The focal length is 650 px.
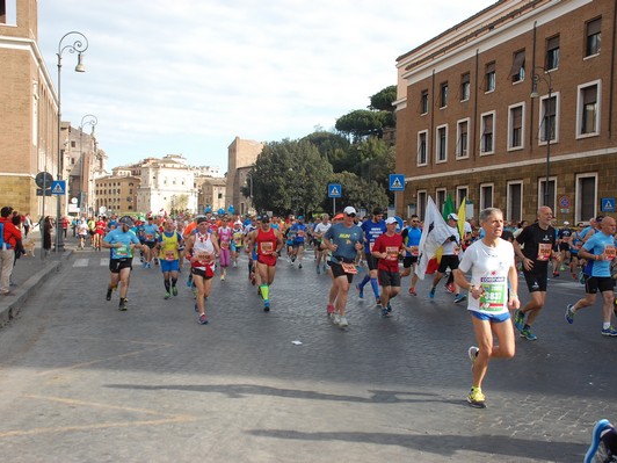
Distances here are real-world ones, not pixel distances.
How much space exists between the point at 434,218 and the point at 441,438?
8.95m

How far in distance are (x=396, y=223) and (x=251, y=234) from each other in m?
4.04

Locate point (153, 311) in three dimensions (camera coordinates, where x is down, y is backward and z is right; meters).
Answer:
(1.41, -11.50, -2.73)

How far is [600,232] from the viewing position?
9.69m

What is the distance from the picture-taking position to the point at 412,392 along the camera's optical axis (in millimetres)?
6082

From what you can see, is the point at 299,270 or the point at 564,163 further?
the point at 564,163

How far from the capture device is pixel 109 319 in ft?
34.6

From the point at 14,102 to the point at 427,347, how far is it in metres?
42.2

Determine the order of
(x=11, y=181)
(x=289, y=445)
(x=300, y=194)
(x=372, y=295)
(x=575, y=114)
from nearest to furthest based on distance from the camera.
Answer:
(x=289, y=445) < (x=372, y=295) < (x=575, y=114) < (x=11, y=181) < (x=300, y=194)

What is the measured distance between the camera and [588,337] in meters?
9.17

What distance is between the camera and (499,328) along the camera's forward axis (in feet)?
19.4

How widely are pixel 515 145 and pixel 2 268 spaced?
27.1m

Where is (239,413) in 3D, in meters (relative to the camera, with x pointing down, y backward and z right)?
(1.50, -5.36, -0.57)

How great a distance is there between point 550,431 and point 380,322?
18.0 ft

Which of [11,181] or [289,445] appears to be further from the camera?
[11,181]

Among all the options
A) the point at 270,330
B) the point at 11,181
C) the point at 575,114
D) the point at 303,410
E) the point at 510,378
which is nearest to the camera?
the point at 303,410

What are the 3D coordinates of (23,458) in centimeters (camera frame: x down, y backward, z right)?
(149, -429, -187)

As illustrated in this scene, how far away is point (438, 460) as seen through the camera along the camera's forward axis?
436 cm

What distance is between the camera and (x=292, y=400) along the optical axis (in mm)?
5730

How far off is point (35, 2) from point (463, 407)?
54.0 m

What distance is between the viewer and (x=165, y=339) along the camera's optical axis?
871 cm

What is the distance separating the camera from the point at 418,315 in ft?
37.1

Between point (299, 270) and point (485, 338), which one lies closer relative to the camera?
point (485, 338)
